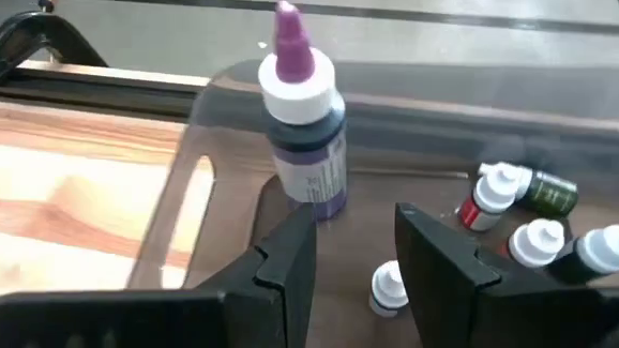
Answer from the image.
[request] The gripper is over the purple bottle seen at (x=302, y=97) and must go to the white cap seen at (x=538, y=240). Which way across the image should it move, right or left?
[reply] right
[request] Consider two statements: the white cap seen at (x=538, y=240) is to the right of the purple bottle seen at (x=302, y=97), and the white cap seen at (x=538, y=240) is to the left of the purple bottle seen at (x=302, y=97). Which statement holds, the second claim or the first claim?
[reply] the first claim
